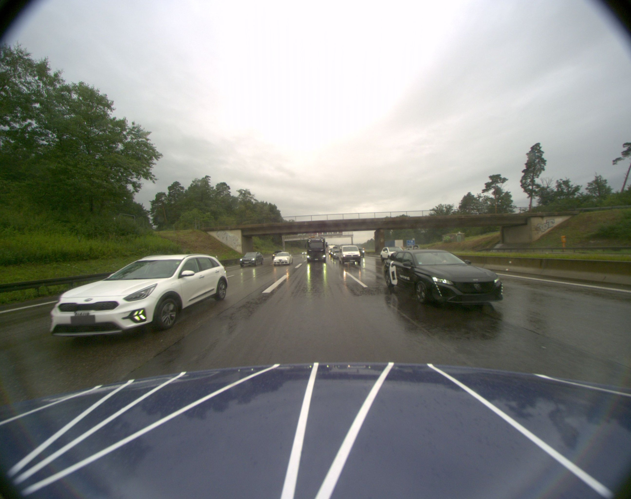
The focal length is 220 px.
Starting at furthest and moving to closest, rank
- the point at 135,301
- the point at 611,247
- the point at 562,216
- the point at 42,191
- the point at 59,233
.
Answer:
the point at 562,216 > the point at 611,247 > the point at 42,191 > the point at 59,233 > the point at 135,301

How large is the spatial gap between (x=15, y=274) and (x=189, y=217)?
47998mm

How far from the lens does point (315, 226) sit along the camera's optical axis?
126ft

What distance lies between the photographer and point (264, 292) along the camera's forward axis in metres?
8.89

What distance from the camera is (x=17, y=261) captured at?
10.7 m

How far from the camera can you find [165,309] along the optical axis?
4.52 meters

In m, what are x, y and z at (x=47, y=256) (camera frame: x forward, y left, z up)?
(11.80, 14.36, -0.24)

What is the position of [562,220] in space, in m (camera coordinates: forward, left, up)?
(35.96, -39.96, 5.06)

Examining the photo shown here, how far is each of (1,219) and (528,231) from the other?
58.6 metres

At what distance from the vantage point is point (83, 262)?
13.5 m

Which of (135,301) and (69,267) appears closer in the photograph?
(135,301)

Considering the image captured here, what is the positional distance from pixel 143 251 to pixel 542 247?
2016 inches

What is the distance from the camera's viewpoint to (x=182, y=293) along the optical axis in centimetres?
514

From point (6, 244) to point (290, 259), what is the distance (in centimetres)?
1846

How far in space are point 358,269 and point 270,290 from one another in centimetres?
1438

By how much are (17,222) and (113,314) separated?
56.2 feet

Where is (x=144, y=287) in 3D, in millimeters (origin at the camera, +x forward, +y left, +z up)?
(4737, 3678, -752)

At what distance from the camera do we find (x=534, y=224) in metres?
36.3

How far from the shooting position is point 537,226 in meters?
36.3

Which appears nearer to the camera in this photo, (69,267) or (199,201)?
(69,267)

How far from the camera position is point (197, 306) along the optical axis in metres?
5.83

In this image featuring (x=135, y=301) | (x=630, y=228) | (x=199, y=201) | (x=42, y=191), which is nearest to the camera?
(x=135, y=301)

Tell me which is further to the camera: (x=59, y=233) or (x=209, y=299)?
(x=59, y=233)
